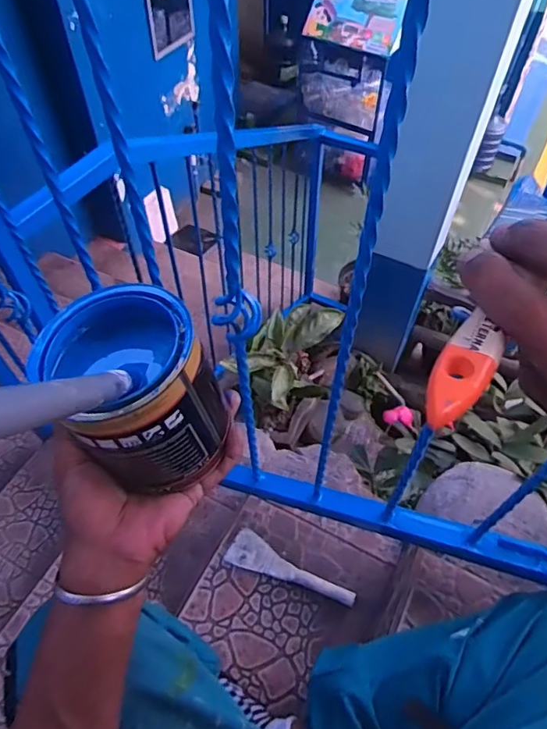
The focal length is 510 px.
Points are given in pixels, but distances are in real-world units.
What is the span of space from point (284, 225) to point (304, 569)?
1495 mm

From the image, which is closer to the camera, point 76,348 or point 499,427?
point 76,348

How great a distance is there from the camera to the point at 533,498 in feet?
3.193

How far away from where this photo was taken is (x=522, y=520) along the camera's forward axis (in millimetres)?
890

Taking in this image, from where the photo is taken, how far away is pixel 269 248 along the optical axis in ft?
6.728

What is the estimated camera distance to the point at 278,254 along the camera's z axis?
2159 millimetres

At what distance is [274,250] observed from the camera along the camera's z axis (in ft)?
6.849

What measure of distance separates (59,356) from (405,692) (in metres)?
0.573

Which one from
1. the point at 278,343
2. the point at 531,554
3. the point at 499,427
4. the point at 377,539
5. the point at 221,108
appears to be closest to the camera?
the point at 221,108

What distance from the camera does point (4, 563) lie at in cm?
128.7

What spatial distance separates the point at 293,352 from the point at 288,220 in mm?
605

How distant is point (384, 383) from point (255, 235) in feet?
4.055

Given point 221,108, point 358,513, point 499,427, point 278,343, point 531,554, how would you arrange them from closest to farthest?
1. point 221,108
2. point 531,554
3. point 358,513
4. point 499,427
5. point 278,343

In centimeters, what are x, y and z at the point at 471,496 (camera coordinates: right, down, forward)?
(37.6, 24.9, 96.1)

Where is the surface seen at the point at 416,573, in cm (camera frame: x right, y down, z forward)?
(22.1, 32.2, 79.1)

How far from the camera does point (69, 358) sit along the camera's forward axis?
0.371 meters

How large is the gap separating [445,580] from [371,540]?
19.9 cm

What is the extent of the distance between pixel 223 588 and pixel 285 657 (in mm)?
155

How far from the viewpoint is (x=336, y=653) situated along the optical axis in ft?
2.315

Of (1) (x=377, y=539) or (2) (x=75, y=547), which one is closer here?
(2) (x=75, y=547)

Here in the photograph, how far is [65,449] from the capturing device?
383 millimetres

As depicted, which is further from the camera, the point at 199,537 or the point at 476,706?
the point at 199,537

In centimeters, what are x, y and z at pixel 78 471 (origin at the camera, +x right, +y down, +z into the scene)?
(-14.4, 7.8, 38.1)
